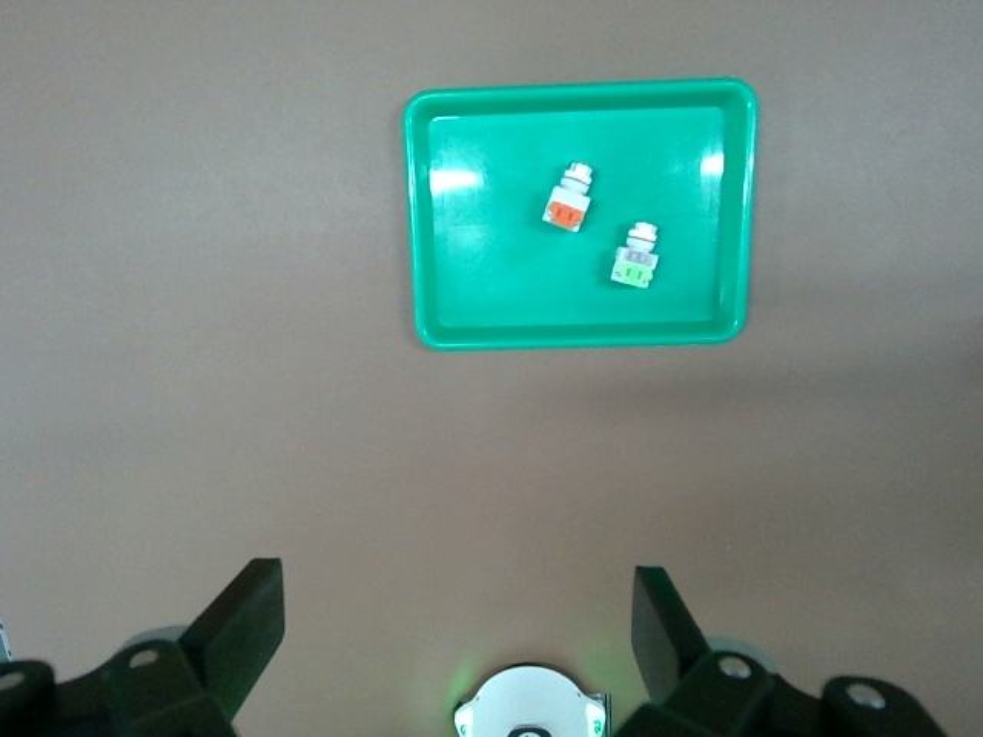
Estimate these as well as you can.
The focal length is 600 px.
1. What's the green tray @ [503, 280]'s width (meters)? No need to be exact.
about 0.33 m
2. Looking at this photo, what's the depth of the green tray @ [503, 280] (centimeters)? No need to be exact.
about 63 cm
